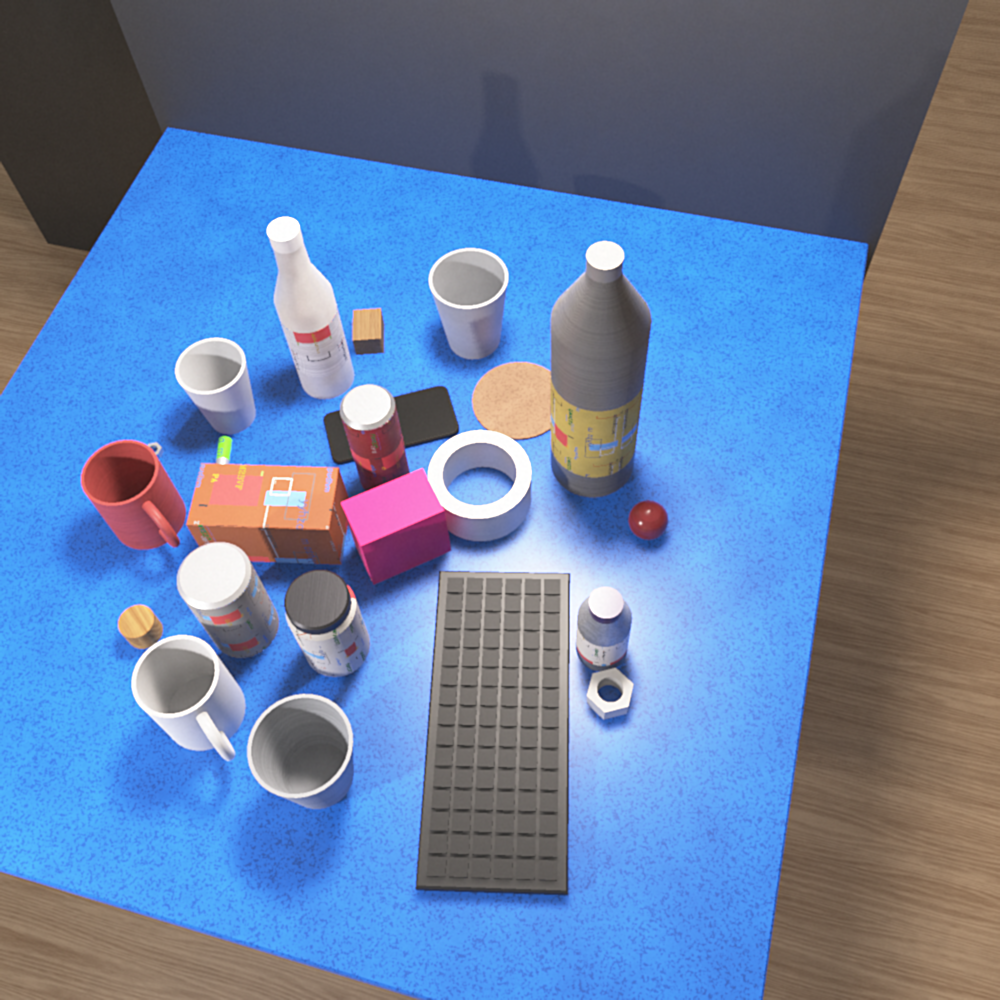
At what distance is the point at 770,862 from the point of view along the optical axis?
0.910m

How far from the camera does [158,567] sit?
3.541ft

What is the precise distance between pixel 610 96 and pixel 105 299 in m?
0.637

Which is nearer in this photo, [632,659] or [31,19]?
[632,659]

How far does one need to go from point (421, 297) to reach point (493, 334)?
129 millimetres

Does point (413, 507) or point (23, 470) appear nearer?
point (413, 507)

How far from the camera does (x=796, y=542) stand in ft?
3.491

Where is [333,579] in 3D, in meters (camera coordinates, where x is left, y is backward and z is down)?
(0.147, -0.937, 0.070)

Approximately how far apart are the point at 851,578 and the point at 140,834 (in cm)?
144.8

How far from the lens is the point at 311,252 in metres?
1.290

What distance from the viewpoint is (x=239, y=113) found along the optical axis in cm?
135.8

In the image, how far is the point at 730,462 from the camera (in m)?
1.115

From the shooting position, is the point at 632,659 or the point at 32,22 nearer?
the point at 632,659

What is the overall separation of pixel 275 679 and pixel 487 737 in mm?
215

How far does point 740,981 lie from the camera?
34.01 inches

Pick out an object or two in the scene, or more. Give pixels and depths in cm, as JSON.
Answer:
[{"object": "keyboard", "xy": [498, 736], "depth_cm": 96.1}, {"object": "mug", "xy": [182, 686], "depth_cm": 100.9}]

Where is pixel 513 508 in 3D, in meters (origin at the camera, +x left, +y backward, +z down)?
(-0.013, -1.047, 0.008)

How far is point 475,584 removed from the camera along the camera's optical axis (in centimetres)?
103.6
